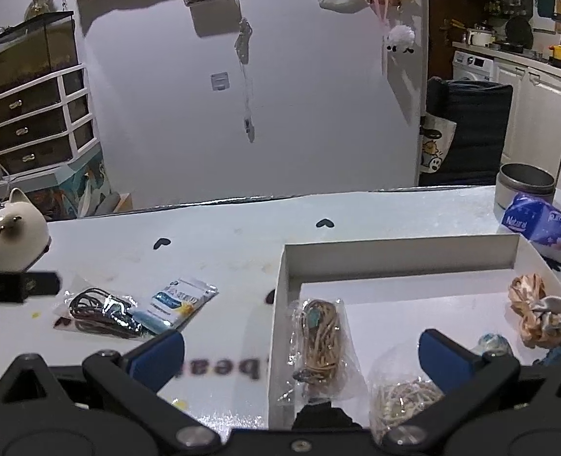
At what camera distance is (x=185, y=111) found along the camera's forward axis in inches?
45.77

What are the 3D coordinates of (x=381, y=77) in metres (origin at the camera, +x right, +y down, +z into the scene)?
(0.329, -0.503, 1.094)

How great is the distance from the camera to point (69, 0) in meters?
0.91

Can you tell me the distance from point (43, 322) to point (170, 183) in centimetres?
92.6

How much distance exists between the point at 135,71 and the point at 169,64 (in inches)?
4.93

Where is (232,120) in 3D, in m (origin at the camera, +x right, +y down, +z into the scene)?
(-0.164, -0.364, 1.181)

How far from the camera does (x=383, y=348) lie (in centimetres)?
34.8

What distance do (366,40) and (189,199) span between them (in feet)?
2.76

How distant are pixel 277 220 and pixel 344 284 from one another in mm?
187

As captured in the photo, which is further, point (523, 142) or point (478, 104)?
point (523, 142)

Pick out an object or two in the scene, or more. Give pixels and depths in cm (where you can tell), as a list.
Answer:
- bagged pale cord (400, 395)
- cord bag (102, 312)
- white cat-shaped ornament (8, 236): 48.9 cm
- metal tin (525, 190): 49.9 cm
- white tray (280, 293): 38.3 cm
- bagged tan cord (322, 337)

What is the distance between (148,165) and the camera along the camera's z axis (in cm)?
125.7

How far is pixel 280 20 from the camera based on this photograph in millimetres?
1005

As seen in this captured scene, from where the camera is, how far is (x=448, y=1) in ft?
8.54

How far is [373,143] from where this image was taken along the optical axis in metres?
1.22

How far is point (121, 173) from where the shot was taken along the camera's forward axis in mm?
1270

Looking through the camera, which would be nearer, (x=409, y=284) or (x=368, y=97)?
(x=409, y=284)

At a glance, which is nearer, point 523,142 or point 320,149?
point 320,149
